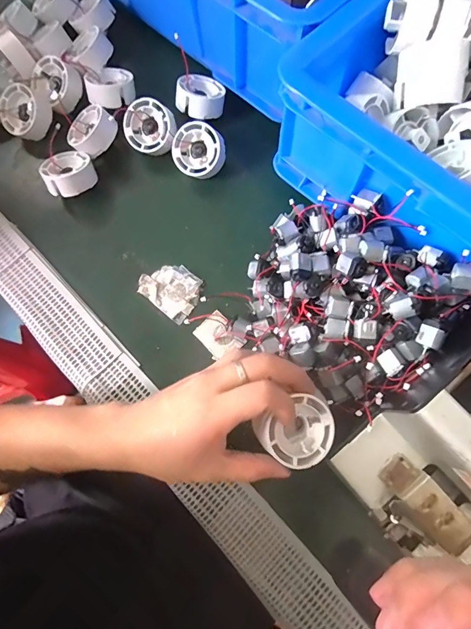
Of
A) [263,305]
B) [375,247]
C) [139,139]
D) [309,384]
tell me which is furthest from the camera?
[139,139]

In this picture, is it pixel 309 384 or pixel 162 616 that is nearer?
pixel 309 384

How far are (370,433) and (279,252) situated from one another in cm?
18.4

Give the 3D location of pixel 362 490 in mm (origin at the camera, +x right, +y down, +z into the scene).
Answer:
(95, 131, 279)

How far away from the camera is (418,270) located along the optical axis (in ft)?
1.023

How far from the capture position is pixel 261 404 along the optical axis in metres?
0.243

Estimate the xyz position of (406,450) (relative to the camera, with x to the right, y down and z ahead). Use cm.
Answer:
(12.9, 10.2, 28.2)

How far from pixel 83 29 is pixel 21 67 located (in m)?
0.086

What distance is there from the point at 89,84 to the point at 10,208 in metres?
0.174

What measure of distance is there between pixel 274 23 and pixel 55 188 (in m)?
0.266

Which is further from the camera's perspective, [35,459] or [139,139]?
[139,139]

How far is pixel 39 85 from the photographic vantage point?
435 millimetres

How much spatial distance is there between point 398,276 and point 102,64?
1.355 feet

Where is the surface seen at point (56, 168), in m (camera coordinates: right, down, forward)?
(-0.198, -0.161, 0.413)

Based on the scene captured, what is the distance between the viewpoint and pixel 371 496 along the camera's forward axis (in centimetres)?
27.7

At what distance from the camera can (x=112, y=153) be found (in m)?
0.454

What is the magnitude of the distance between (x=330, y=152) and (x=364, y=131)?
0.287 feet

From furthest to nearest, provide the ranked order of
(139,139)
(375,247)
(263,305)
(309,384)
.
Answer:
(139,139) → (263,305) → (375,247) → (309,384)

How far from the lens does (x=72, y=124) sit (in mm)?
427

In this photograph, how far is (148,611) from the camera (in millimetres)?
386

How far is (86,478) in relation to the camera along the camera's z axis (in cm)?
51.7

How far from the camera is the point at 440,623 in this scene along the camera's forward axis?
140 mm

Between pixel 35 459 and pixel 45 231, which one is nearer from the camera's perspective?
pixel 35 459
